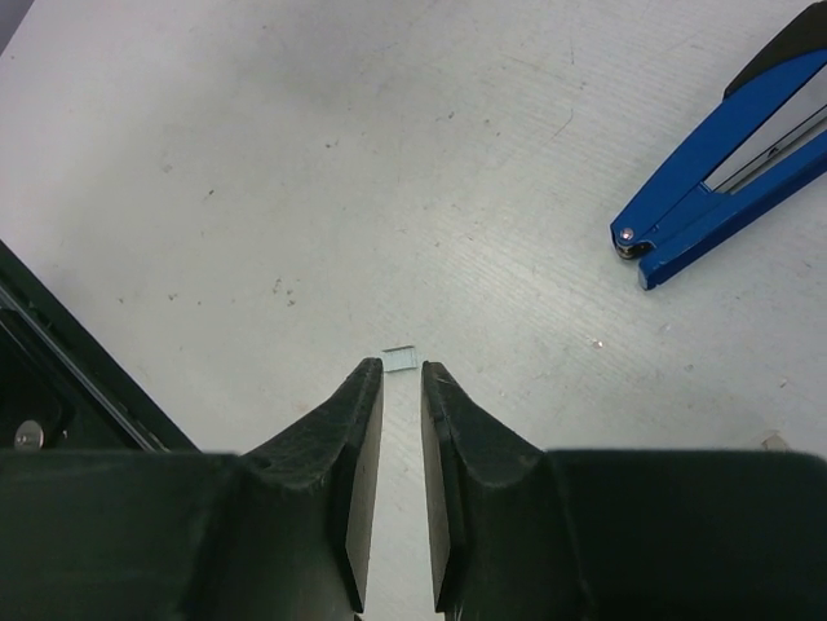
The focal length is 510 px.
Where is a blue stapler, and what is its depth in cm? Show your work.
Location: (759, 148)
Edge pixels: (708, 118), (786, 196)
Span in the image = √((786 - 708)² + (196 - 118)²) = 110 px
True span ≈ 4.9 cm
Distance = focal length · true span / span in the image = 510 · 4.9 / 110 = 22.7 cm
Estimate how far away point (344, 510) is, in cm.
6.4
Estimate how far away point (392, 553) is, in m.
0.27
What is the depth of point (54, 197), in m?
0.43
